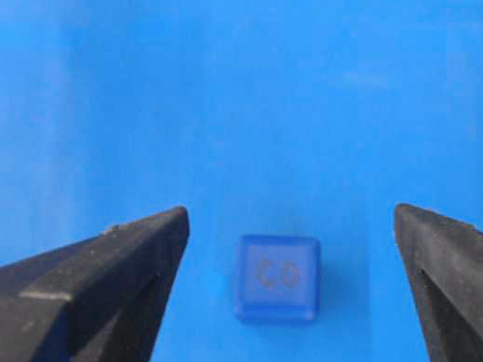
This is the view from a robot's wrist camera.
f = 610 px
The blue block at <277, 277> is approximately 3.8 cm in width.
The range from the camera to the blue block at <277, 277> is 28.1 cm.
